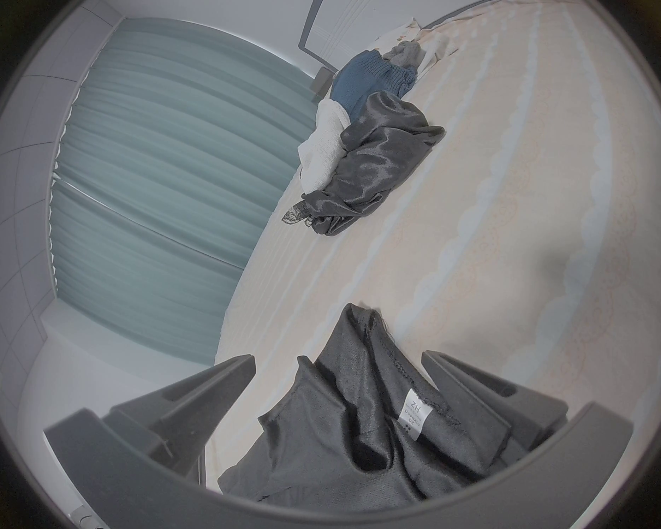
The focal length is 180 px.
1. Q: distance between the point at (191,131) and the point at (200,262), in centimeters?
around 108.5 cm
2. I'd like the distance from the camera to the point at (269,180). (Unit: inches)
around 53.1 in
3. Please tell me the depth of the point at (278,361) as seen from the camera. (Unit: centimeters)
around 26.6 cm
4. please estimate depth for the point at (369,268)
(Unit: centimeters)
around 18.0 cm
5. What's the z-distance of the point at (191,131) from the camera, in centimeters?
around 97.4 cm
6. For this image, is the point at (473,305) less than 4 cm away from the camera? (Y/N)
N
